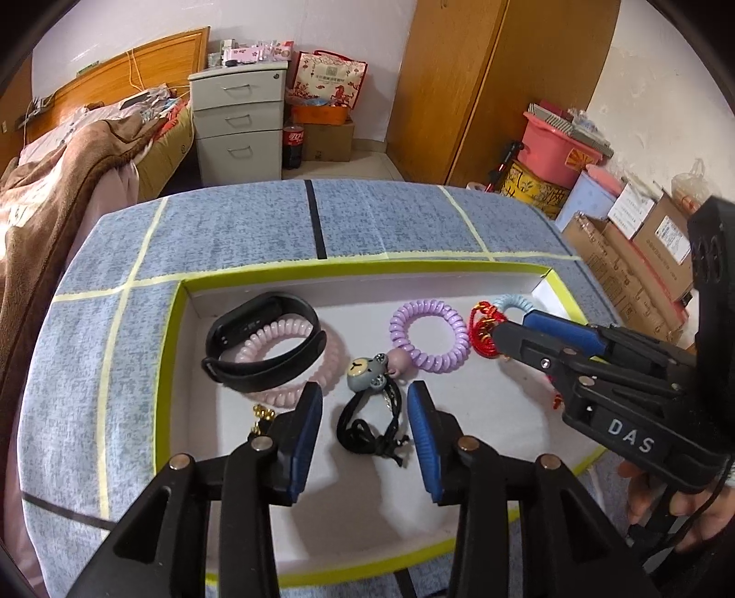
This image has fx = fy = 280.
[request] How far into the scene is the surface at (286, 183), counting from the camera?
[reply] 10.1 in.
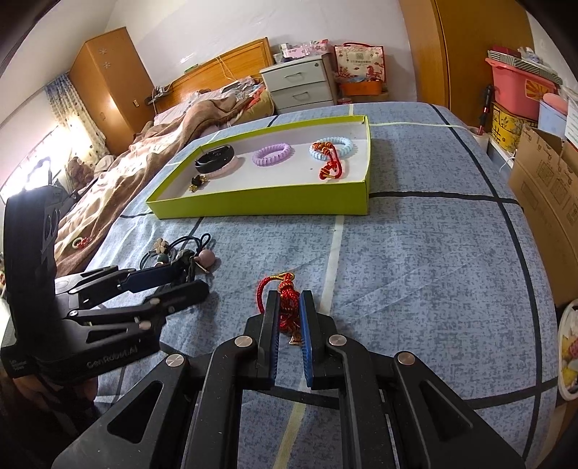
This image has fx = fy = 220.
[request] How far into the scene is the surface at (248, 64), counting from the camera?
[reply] 51.8 in.
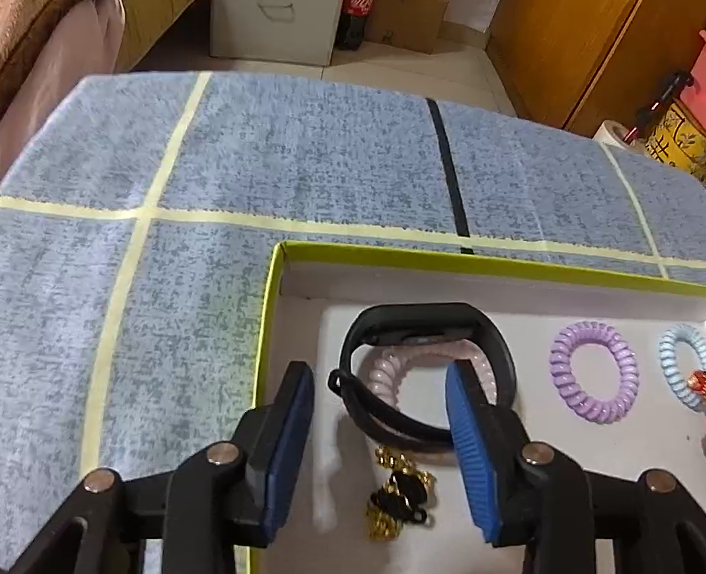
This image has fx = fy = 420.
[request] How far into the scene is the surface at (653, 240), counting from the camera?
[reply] 9.5 in.
